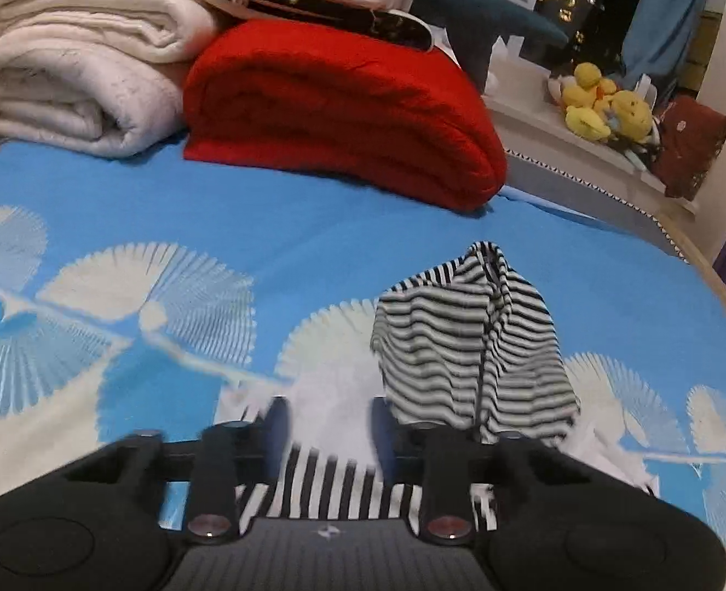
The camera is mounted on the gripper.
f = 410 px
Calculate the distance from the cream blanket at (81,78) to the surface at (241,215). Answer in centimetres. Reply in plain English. Measured point to point, the cream blanket at (81,78) and the surface at (241,215) are 45.3 cm apart.
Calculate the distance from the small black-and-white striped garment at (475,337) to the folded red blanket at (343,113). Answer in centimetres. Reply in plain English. Measured point to point, the small black-and-white striped garment at (475,337) and the folded red blanket at (343,113) are 44.5 cm apart.
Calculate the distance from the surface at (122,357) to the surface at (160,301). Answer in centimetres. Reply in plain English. Measured point to point, the surface at (122,357) and the surface at (160,301) are 8.9 cm apart.
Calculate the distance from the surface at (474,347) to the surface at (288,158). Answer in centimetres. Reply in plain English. Measured point to point, the surface at (474,347) and the surface at (288,158) are 49.7 cm apart.
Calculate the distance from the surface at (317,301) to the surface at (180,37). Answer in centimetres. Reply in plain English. Measured point to point, the surface at (317,301) and the surface at (180,37) are 58.2 cm apart.
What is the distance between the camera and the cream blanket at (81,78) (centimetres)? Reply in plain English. From the viewpoint of this photo, the cream blanket at (81,78) is 55.1 cm away.
